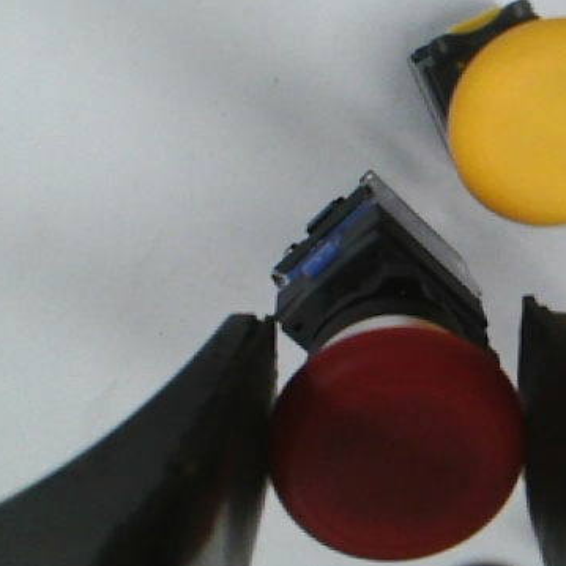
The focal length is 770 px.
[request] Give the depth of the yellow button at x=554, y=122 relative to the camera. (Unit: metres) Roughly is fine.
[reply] 0.14 m
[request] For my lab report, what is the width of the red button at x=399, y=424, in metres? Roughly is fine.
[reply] 0.04 m
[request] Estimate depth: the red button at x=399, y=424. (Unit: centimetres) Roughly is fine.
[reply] 11 cm
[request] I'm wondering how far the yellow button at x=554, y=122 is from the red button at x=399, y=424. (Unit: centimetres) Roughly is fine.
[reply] 6 cm
